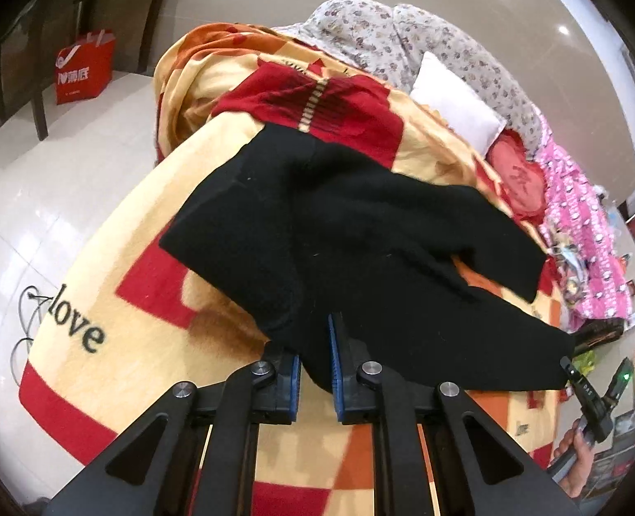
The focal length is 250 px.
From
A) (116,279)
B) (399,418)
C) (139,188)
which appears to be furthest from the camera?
(139,188)

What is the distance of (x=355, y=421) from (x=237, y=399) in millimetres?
36

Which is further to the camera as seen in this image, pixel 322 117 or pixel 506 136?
pixel 506 136

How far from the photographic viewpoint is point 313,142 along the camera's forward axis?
20.8cm

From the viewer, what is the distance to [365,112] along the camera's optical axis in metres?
0.287

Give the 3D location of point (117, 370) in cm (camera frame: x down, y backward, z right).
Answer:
(6.5, -10.3, -11.6)

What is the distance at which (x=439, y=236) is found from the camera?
23.6cm

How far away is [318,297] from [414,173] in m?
0.245

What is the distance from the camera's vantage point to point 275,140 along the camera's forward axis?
201mm

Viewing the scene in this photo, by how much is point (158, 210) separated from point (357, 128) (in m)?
0.257

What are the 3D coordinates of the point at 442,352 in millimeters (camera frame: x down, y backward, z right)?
(84, -196, 112)

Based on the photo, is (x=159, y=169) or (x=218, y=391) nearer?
(x=218, y=391)

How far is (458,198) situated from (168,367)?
1.014 ft

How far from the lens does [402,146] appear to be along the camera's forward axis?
0.305m

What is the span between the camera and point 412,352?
0.609 ft

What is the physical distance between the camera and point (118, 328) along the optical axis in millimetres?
113

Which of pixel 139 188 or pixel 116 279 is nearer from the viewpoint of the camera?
pixel 116 279

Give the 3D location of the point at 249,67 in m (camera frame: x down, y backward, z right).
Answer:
(-0.306, -0.311, -0.108)

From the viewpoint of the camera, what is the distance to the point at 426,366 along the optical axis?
183 mm

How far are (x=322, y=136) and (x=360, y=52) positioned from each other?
677 millimetres

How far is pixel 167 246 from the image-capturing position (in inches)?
4.06

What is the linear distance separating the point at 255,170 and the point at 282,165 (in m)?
0.025

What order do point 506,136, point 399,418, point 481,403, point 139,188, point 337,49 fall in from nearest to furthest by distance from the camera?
point 399,418 < point 139,188 < point 481,403 < point 337,49 < point 506,136
